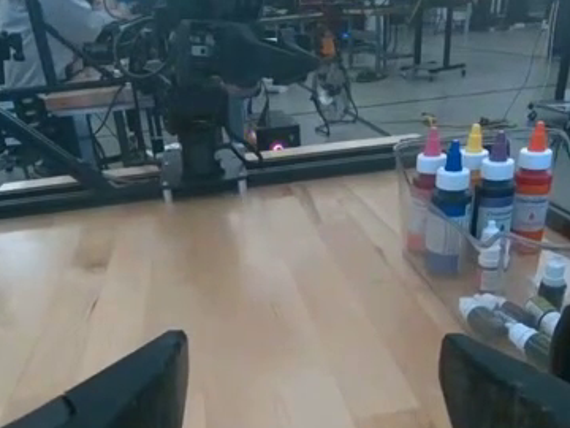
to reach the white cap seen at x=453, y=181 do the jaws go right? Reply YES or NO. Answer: YES.
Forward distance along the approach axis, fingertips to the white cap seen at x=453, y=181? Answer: 0.339 meters.
